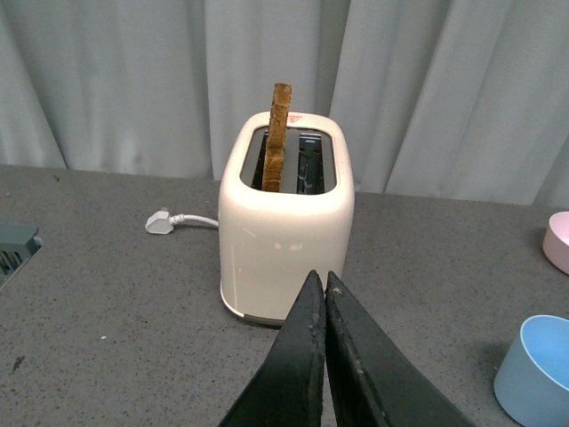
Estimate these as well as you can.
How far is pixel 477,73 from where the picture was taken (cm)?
49.1 centimetres
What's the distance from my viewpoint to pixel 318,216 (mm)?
305 millimetres
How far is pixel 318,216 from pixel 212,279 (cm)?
20.0 centimetres
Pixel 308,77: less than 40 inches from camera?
Yes
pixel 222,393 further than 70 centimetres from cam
No
